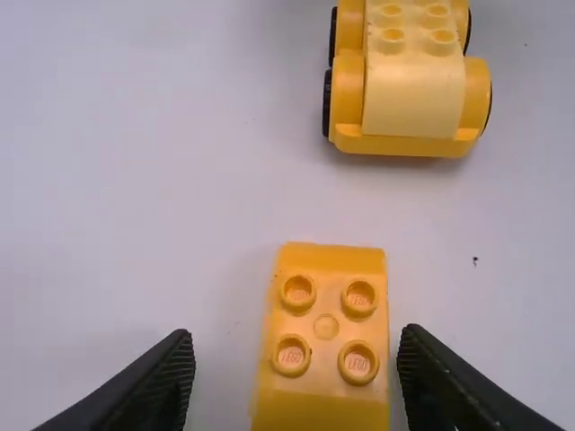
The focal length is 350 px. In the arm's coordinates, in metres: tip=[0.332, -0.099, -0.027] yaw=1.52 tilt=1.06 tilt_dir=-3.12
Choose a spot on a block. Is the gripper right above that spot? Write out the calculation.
Block: at (326, 336)
Spot straight below the gripper: (296, 346)
Error right in the image ≈ 0.008 m
Error up in the image ≈ 0.000 m
Image right, in the arm's axes = (cos(yaw), sin(yaw)) = (cos(1.52), sin(1.52)) = (0.051, 0.999)
Image up, in the arm's axes = (-sin(yaw), cos(yaw)) = (-0.999, 0.051)
Move = error right × image right + error up × image up = 0.008 × (0.051, 0.999) + 0.000 × (-0.999, 0.051) = (0.000, 0.008) m
New position = tip + move = (0.332, -0.099) + (0.000, 0.008) = (0.332, -0.091) m
Length of the move = √(0.000² + 0.008²) = 0.008 m
Lined up (within 0.02 m)? 0.008 < 0.02, so yes
